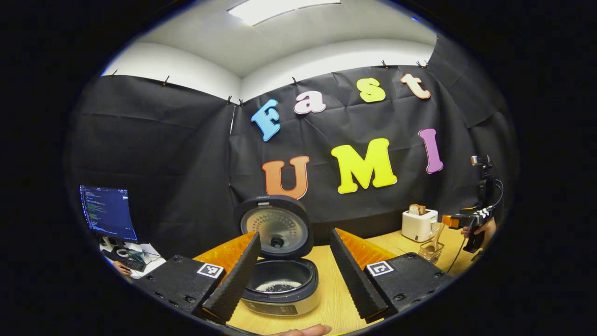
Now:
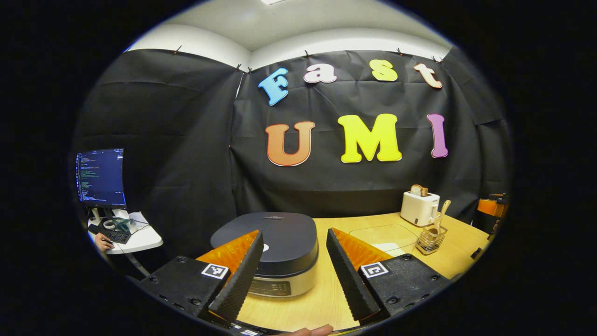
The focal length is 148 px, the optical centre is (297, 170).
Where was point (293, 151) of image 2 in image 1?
[290, 187]
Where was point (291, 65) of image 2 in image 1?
[280, 95]
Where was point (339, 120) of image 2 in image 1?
[332, 152]
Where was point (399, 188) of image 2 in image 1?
[397, 209]
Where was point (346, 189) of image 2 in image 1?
[346, 218]
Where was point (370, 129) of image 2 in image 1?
[363, 158]
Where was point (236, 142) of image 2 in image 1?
[235, 180]
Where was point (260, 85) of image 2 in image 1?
[252, 119]
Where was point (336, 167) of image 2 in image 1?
[334, 199]
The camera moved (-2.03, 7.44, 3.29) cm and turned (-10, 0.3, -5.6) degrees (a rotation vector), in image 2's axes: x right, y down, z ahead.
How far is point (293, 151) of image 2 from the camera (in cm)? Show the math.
Same point in image 1: (290, 187)
Lens distortion: small
Corrected for the turn = (290, 187) rotated by (10, -0.3, 5.6) degrees = (289, 160)
Shift in y = 160 - 151 = 9 px, too small to triangulate
Estimated depth ≈ 84.7 cm
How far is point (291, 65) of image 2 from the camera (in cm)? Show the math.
Same point in image 1: (280, 95)
Lens distortion: too large to triangulate
Estimated depth ≈ 86.8 cm
